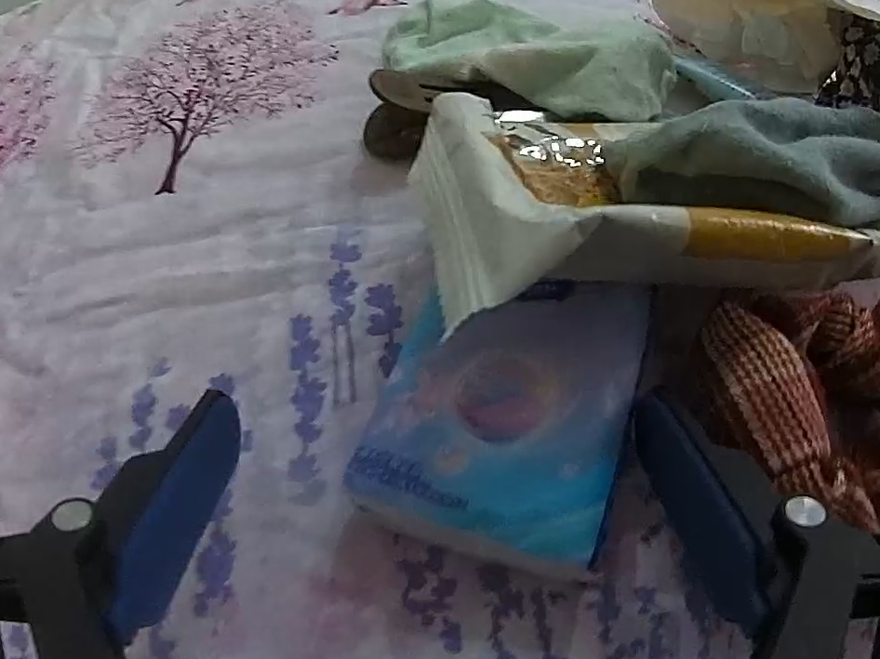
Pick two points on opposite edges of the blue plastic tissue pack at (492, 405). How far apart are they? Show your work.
Physical size ≈ 5.1 cm
Edges: (388, 380), (624, 438)
Apparent size = √((624 − 388)² + (438 − 380)²) = 243 px
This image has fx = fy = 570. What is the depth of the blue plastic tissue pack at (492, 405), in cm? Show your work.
Distance from the camera = focal length × physical size ÷ apparent size = 570 × 5.1 ÷ 243 = 12.0 cm
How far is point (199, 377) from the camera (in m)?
0.142
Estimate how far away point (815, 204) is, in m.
0.115
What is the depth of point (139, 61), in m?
0.256
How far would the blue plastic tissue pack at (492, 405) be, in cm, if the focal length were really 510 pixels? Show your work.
Distance from the camera = focal length × physical size ÷ apparent size = 510 × 5.1 ÷ 243 = 10.7 cm
